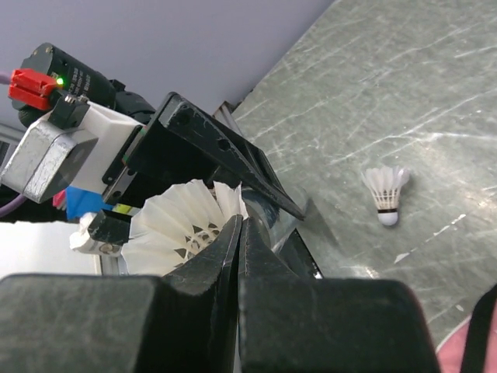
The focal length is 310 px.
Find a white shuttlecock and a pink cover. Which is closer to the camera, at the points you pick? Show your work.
White shuttlecock: at (385, 182), depth ≈ 42.2 cm
Pink cover: at (451, 349), depth ≈ 33.2 cm
Depths: 33.2 < 42.2
Closer to the camera: pink cover
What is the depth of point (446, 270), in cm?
38.7
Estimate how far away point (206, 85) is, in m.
0.73
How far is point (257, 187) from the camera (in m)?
0.22
